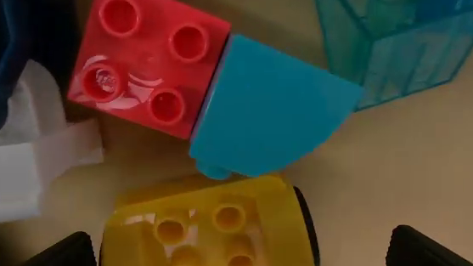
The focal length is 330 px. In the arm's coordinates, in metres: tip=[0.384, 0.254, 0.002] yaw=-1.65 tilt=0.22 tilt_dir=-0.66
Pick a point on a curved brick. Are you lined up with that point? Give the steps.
Curved brick: at (271, 107)
Going straight down, the gripper lands at: (240, 247)
Error right in the image ≈ 0.008 m
Error up in the image ≈ 0.042 m
Image right, in the arm's axes = (cos(yaw), sin(yaw)) = (cos(-1.65), sin(-1.65)) = (-0.079, -0.997)
Image up, in the arm's axes = (-sin(yaw), cos(yaw)) = (0.997, -0.079)
Move = error right × image right + error up × image up = 0.008 × (-0.079, -0.997) + 0.042 × (0.997, -0.079) = (0.041, -0.011) m
New position = tip + move = (0.384, 0.254) + (0.041, -0.011) = (0.425, 0.243) m
Length of the move = √(0.041² + (-0.011)²) = 0.042 m
Lined up (within 0.02 m)? 0.042 ≥ 0.02, so no
